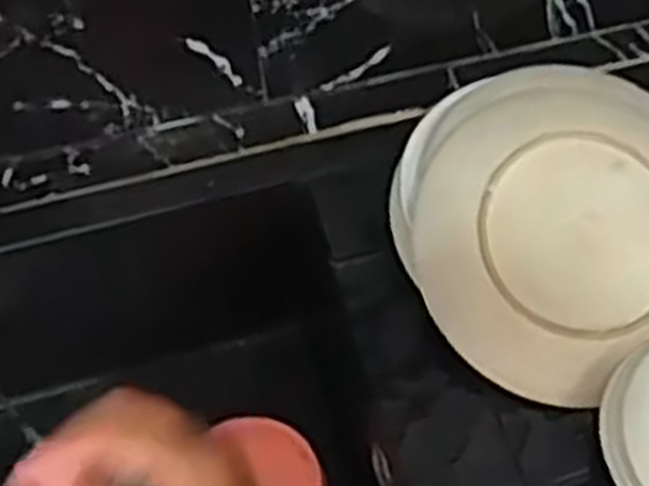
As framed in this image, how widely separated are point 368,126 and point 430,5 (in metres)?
0.10

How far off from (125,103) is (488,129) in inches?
10.53

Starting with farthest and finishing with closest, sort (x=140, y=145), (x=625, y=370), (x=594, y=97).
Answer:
1. (x=140, y=145)
2. (x=594, y=97)
3. (x=625, y=370)

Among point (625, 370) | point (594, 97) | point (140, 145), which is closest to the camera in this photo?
point (625, 370)

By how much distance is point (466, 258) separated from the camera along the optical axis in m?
0.69

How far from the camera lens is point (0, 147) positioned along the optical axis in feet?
2.58

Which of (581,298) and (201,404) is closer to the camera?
(581,298)

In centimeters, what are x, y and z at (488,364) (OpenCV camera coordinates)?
(11.1, 8.3, 69.1)

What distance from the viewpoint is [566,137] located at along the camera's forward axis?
703mm

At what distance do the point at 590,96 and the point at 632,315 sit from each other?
0.16 metres

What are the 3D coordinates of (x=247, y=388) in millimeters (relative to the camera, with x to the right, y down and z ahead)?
(-63, 122, 872)

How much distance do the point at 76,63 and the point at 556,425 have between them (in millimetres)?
411

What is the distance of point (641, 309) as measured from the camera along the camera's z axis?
0.68 meters

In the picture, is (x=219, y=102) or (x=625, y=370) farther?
(x=219, y=102)

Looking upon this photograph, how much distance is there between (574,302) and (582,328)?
0.061 ft

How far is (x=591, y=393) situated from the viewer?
26.32 inches

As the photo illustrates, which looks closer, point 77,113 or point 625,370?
point 625,370

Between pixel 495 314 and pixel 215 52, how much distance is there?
0.923 feet

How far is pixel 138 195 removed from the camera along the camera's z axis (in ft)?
2.67

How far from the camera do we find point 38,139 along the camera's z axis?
31.06 inches

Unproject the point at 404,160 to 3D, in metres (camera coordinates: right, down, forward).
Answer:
(0.061, -0.063, 0.783)

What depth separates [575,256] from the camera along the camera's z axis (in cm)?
68.4

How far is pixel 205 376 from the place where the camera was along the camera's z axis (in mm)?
879
